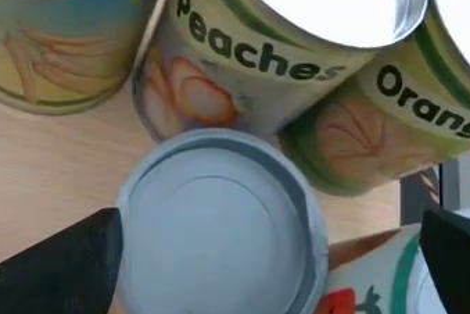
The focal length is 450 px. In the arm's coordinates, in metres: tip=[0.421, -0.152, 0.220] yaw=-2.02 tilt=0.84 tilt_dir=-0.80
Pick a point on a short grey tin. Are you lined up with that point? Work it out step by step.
Short grey tin: pixel (218, 235)
Going straight down, the gripper lands at: (242, 243)
Error right in the image ≈ -0.008 m
Error up in the image ≈ 0.002 m
Image right, in the arm's axes = (cos(yaw), sin(yaw)) = (cos(-2.02), sin(-2.02)) = (-0.434, -0.901)
Image up, in the arm's axes = (-sin(yaw), cos(yaw)) = (0.901, -0.434)
Move = error right × image right + error up × image up = -0.008 × (-0.434, -0.901) + 0.002 × (0.901, -0.434) = (0.005, 0.006) m
New position = tip + move = (0.421, -0.152) + (0.005, 0.006) = (0.426, -0.146) m
Distance to move = √(0.005² + 0.006²) = 0.008 m
Lined up (within 0.02 m)? 0.008 < 0.02, so yes
